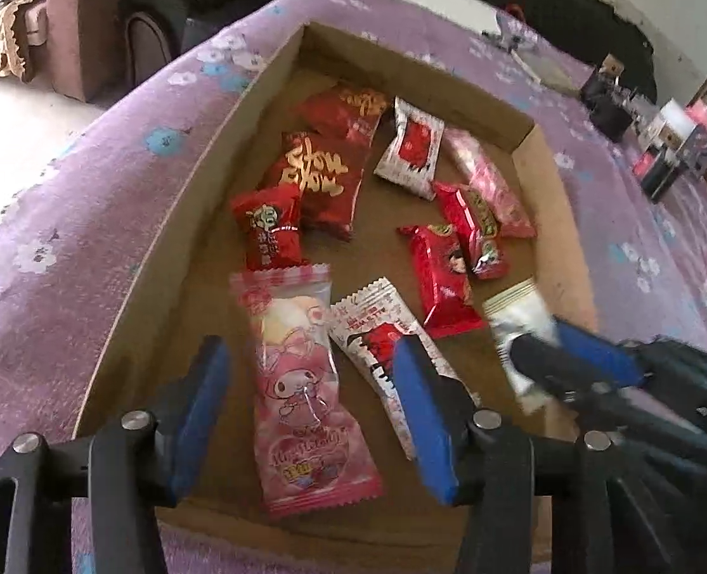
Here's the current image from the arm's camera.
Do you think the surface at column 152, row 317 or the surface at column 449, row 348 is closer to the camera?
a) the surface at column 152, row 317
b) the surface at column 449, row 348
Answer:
a
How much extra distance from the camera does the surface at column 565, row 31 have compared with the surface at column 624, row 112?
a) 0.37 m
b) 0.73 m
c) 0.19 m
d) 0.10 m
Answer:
b
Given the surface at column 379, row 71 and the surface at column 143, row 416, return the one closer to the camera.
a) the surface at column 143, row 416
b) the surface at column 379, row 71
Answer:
a
